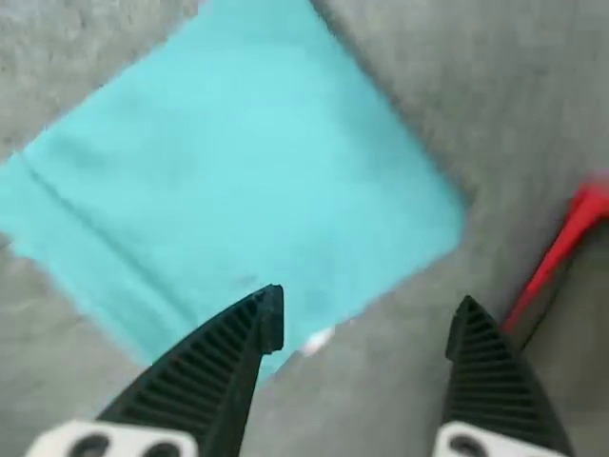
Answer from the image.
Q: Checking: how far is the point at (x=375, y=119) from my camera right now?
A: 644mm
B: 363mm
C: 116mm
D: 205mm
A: D: 205mm
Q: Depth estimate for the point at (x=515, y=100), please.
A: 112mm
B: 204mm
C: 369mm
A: B: 204mm
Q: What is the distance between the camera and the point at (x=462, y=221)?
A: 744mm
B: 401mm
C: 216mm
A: C: 216mm
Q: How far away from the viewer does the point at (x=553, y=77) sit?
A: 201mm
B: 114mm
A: A: 201mm
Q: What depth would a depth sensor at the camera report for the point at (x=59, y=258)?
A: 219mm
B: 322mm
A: A: 219mm
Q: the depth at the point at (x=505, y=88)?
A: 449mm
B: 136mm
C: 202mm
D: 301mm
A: C: 202mm
